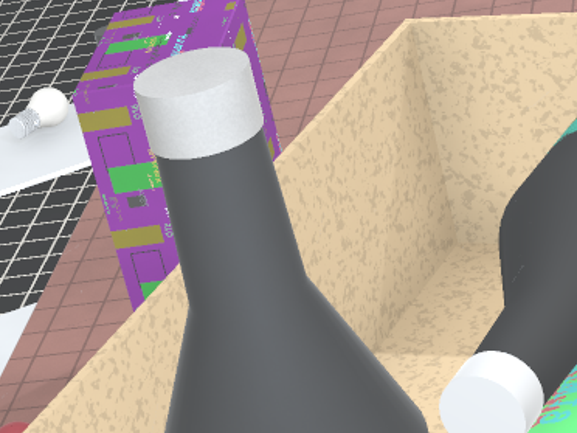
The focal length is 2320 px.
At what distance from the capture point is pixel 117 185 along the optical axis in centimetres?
100.8

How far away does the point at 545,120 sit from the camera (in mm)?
1077

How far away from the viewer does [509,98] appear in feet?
3.543

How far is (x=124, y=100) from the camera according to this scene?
0.989 metres

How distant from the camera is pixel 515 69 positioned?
1.071 metres

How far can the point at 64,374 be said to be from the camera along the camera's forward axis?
1106 mm
